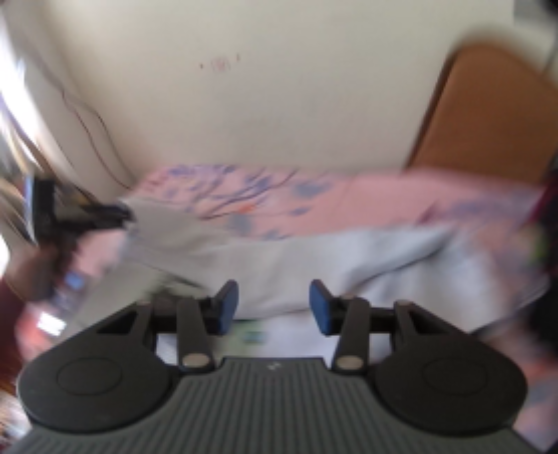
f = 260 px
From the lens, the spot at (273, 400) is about four centimetres away.
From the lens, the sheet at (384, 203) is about twenty-six centimetres away.
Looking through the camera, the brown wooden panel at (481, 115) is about eighteen centimetres away.
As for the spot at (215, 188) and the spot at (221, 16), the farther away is the spot at (215, 188).
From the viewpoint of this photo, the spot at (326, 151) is thirty-five centimetres away.
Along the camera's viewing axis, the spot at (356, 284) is twenty centimetres out.
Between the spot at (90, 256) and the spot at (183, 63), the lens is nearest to the spot at (183, 63).
